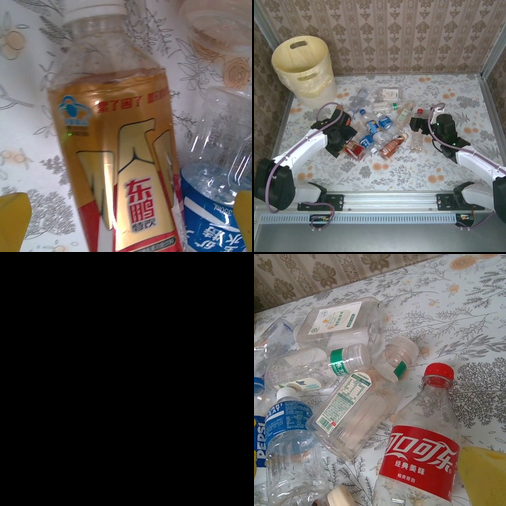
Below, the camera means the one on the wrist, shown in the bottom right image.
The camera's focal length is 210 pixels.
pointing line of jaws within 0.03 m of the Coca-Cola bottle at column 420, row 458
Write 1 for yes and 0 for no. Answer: 0
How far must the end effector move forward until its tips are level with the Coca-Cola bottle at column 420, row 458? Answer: Roughly 4.9 cm ahead of the tips.
